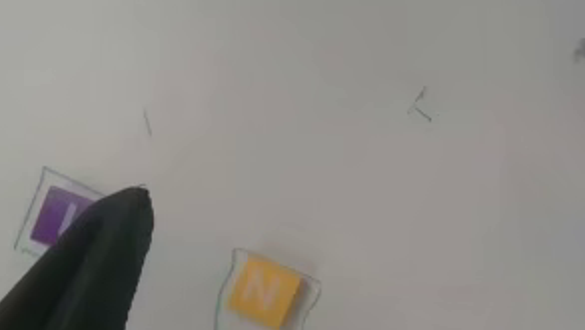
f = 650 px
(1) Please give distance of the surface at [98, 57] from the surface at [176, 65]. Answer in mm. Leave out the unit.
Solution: 42
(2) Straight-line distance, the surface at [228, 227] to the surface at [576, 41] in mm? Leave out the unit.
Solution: 219
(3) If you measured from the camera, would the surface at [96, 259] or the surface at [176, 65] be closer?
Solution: surface at [96, 259]
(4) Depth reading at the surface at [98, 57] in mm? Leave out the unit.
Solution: 366
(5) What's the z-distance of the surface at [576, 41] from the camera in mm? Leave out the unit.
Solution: 363
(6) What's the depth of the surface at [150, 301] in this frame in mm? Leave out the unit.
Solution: 342
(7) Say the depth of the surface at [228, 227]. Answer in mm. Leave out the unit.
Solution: 348
